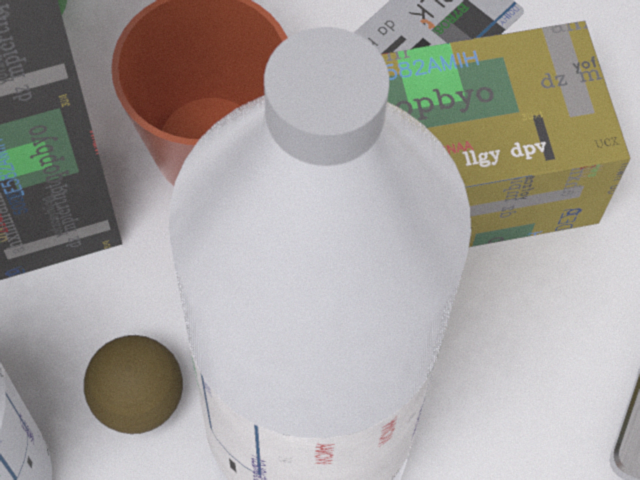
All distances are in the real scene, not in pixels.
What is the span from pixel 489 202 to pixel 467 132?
0.109ft

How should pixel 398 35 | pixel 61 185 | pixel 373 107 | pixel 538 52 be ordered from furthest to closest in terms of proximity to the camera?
pixel 398 35
pixel 538 52
pixel 61 185
pixel 373 107

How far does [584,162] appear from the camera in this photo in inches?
23.67

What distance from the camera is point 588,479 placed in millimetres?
615

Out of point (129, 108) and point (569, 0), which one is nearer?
point (129, 108)

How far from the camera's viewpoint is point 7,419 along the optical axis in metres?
0.510

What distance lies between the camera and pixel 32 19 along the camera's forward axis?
47.5cm

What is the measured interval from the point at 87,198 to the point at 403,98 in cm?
14.4

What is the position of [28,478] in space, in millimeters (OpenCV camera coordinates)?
(-116, 95, 558)

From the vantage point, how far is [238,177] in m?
0.369

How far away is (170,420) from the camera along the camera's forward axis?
622mm

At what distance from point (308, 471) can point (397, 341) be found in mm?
122

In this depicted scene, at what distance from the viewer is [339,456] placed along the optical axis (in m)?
0.484

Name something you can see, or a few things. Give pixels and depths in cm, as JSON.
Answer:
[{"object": "ball", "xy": [133, 384], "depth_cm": 58.5}, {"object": "cup", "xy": [190, 70], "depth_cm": 66.5}]

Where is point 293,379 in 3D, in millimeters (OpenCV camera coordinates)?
(-8, 41, 407)

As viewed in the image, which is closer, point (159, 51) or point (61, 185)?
point (61, 185)

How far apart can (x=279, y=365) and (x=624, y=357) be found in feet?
0.934

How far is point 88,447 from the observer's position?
2.023ft
